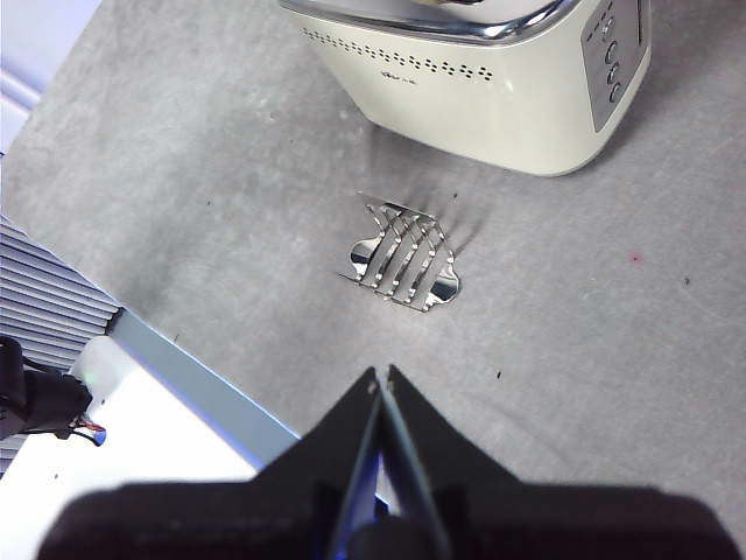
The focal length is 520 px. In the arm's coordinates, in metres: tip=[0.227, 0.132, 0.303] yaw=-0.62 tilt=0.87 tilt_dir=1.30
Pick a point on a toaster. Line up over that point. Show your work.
Toaster: at (514, 84)
Going straight down, the gripper lands at: (539, 483)
Gap right in the image ≈ 0.028 m (measured in the arm's xy plane; from this camera angle, the point appears left of the landing spot)
Gap up in the image ≈ 0.218 m
Image right, in the arm's axes = (cos(yaw), sin(yaw)) = (cos(-0.62), sin(-0.62)) = (0.814, -0.581)
Image up, in the arm's axes = (-sin(yaw), cos(yaw)) = (0.581, 0.814)
Move = gap right · image right + gap up · image up = 0.028 · (0.814, -0.581) + 0.218 · (0.581, 0.814) = (0.149, 0.161) m
New position = tip + move = (0.227, 0.132) + (0.149, 0.161) = (0.376, 0.293) m
Distance to move = √(0.149² + 0.161²) = 0.219 m
Lined up already (within 0.02 m)? 0.219 ≥ 0.02, so no
